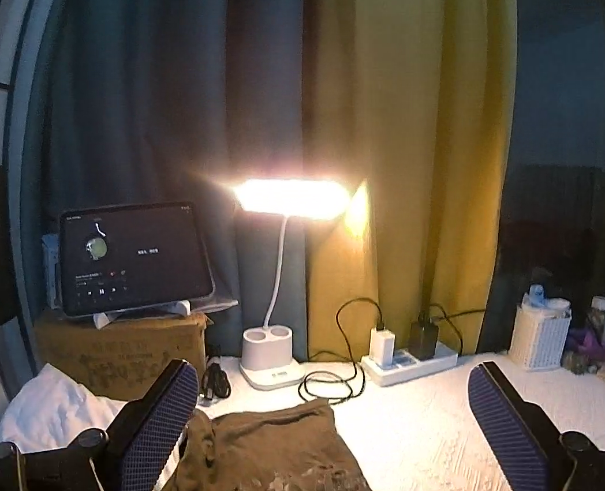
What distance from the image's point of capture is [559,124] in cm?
66.1

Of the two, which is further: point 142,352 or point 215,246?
point 215,246

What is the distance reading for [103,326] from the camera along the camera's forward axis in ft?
1.430

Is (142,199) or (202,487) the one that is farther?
(142,199)

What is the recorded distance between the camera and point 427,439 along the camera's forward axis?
0.423 m

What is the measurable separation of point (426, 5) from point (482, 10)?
104 millimetres

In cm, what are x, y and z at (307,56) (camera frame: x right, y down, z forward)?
(0.2, -30.3, 51.4)

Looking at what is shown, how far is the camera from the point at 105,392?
0.442 meters

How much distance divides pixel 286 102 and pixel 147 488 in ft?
1.695

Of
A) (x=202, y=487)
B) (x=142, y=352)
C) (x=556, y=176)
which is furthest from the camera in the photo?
(x=556, y=176)

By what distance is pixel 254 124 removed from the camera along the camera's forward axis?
1.684ft

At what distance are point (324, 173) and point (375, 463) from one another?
1.388 feet

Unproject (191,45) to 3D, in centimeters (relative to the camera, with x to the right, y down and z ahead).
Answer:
(-17.9, -31.2, 47.5)

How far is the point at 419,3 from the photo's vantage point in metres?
0.471

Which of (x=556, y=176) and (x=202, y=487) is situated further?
(x=556, y=176)

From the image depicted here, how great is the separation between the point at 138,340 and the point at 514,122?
0.802 m

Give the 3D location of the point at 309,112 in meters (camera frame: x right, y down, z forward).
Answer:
(0.008, -0.209, 0.533)

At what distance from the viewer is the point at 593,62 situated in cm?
68.3

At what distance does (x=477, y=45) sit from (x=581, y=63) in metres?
0.536

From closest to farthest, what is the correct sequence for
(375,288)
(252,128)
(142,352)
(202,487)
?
(202,487), (142,352), (252,128), (375,288)

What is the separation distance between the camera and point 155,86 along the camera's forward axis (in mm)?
515

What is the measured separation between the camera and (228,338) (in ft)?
2.032

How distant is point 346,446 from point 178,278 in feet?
1.117
